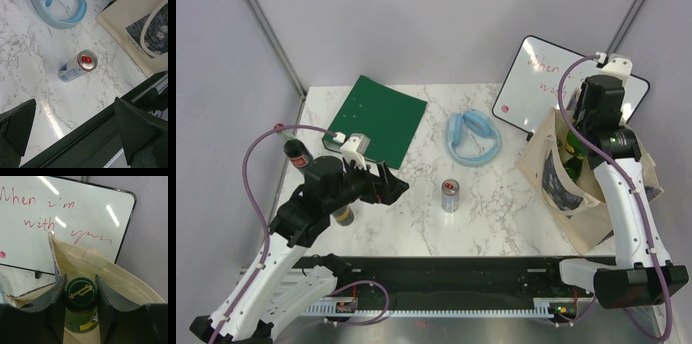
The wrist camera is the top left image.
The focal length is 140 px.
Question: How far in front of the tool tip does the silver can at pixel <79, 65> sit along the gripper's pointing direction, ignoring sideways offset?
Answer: 0.151 m

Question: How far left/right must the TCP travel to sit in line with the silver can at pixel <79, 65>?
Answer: right by 0.010 m

